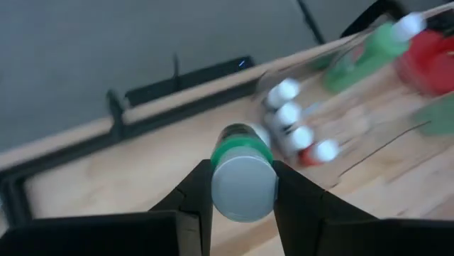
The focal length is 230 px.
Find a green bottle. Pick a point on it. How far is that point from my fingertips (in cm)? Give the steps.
Where the fingertips would meet: pixel (249, 171), depth: about 11.0 cm
Green bottle: pixel (385, 45), depth: about 30.8 cm
Forward = object depth - fingertip depth = 30.8 - 11.0 = 19.8 cm
Right of the fingertips: about 20.3 cm
Down from the fingertips: about -13.5 cm
Straight-line distance = sqrt(forward^2 + right^2 + down^2) = sqrt(19.8^2 + 20.3^2 + (-13.5)^2) = 31.4 cm
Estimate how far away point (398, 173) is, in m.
0.420
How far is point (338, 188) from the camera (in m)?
0.391
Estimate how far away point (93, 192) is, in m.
0.318
